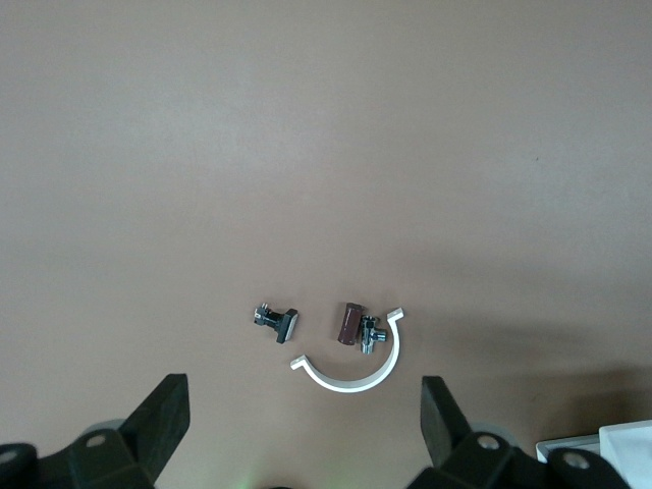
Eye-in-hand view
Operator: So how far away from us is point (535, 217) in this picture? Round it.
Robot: 24 inches.
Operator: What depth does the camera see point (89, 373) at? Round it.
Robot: 26 inches.
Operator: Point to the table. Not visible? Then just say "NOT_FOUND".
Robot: (306, 428)
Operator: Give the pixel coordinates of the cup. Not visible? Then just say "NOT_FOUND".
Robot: NOT_FOUND
